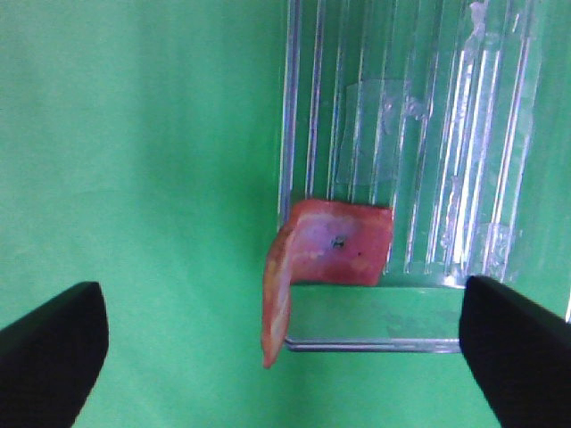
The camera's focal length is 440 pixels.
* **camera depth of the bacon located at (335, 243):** 227 millimeters
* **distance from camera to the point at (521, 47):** 214 millimeters
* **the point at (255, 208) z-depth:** 222 millimeters
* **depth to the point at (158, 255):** 224 millimeters
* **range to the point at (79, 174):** 212 millimeters
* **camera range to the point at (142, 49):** 201 millimeters
